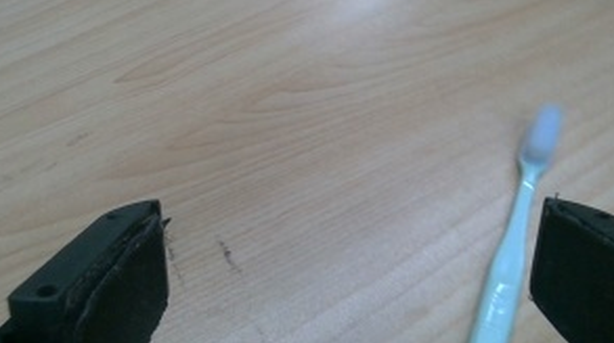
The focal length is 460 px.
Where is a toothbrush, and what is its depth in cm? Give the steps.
Location: (501, 300)
Endpoints: (490, 274), (522, 282)
Size in the image = sqrt((522 - 490)^2 + (282 - 274)^2) = 33 px
Physical size: about 1.2 cm
Depth = focal length * physical size / size in the image = 460 * 1.2 / 33 = 16.7 cm
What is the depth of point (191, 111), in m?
0.229
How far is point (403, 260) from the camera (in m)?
0.184
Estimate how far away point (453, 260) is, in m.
0.183
